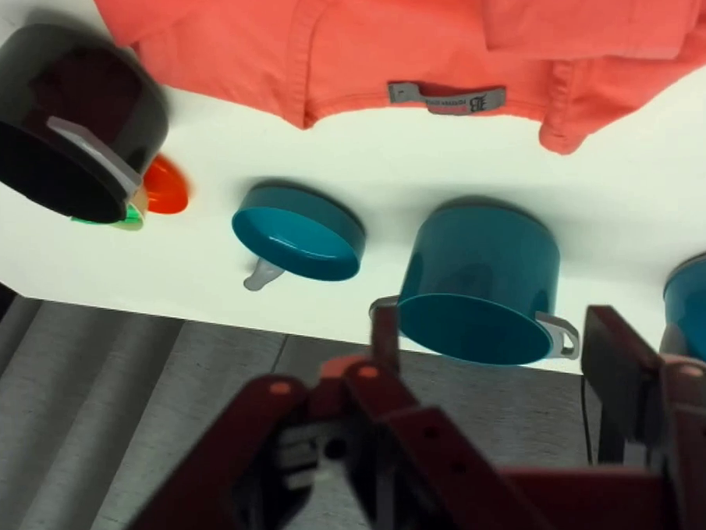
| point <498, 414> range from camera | 96 cm |
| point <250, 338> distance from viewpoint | 112 cm |
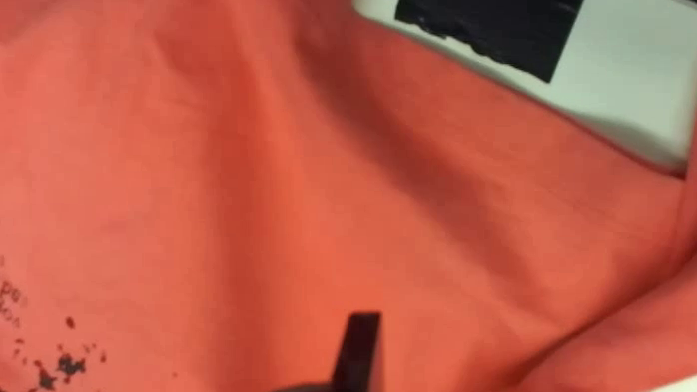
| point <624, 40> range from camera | 21 cm |
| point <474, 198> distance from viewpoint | 23 cm |
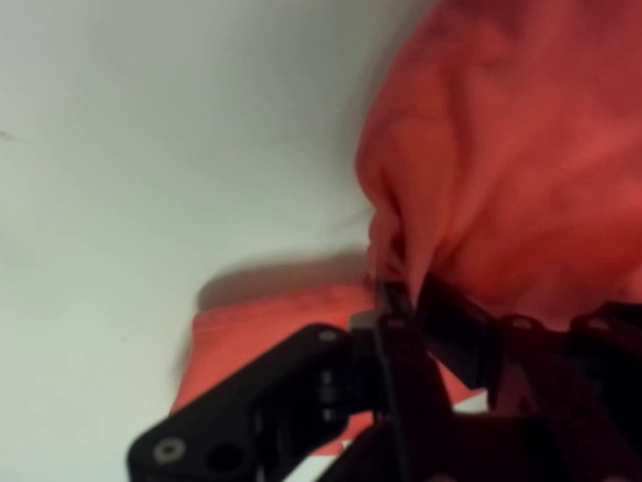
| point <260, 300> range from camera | 21 cm |
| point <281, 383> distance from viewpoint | 10 cm |
